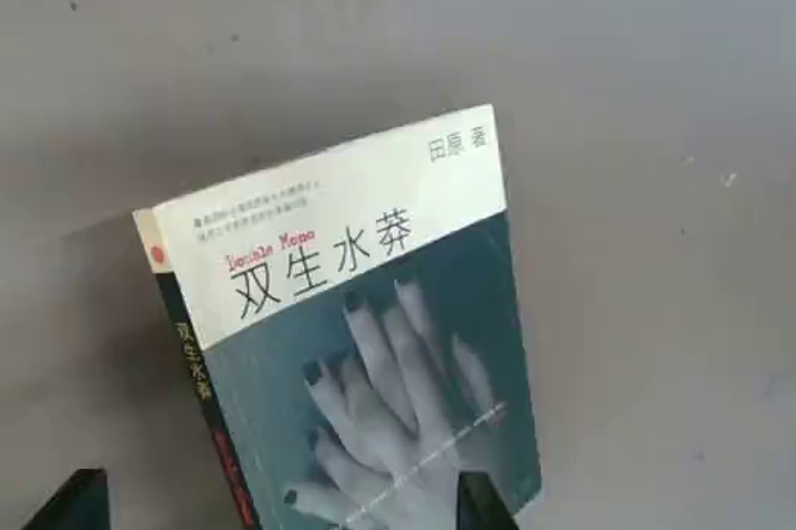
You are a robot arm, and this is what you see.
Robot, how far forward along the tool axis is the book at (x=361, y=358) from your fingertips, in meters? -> 0.088 meters
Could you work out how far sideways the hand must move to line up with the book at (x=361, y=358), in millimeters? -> Right by 25 millimeters
